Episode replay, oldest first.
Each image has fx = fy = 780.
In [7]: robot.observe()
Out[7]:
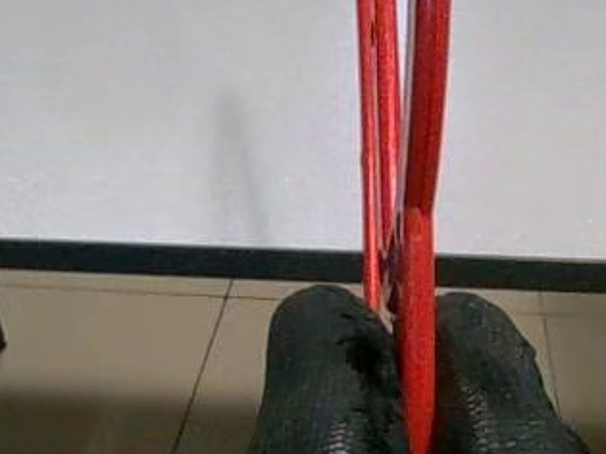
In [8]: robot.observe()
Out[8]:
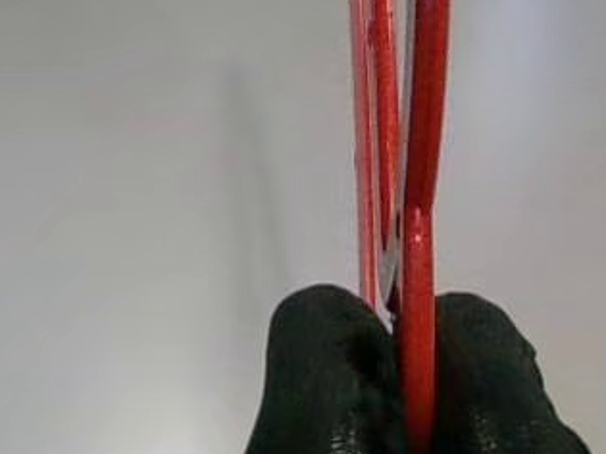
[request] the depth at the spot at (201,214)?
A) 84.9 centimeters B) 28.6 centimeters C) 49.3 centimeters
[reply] B) 28.6 centimeters
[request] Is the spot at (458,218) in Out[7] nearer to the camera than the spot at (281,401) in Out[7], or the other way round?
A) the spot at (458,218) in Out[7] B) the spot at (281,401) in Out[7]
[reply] B) the spot at (281,401) in Out[7]
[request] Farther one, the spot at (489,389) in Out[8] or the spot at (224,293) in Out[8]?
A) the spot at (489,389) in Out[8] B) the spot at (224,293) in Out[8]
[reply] B) the spot at (224,293) in Out[8]
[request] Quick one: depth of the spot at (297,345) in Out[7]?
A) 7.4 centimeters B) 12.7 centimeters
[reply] A) 7.4 centimeters
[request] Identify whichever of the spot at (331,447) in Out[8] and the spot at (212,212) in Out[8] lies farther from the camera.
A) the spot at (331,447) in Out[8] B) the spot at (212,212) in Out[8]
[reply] B) the spot at (212,212) in Out[8]
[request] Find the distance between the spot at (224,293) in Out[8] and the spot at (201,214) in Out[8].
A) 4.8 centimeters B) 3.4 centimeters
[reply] A) 4.8 centimeters
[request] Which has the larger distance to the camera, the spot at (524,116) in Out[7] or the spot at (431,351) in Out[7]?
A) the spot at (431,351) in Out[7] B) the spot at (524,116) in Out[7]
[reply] B) the spot at (524,116) in Out[7]
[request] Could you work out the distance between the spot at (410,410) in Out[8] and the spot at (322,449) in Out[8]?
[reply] 1.2 centimeters.
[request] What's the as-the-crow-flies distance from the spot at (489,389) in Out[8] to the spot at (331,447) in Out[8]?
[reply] 1.5 centimeters.
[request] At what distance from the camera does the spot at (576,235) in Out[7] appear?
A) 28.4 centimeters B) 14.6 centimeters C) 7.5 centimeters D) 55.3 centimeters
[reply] A) 28.4 centimeters
